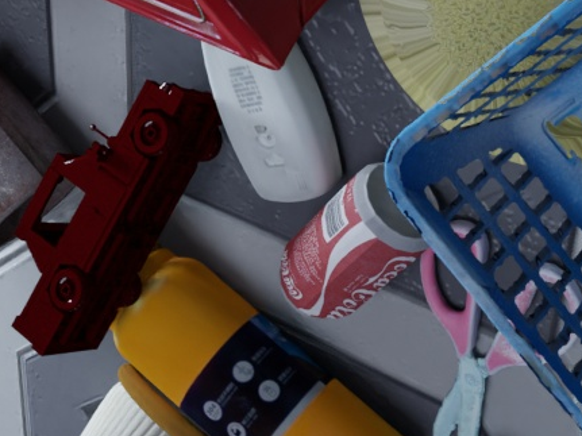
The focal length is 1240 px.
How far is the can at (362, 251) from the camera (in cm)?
67.0
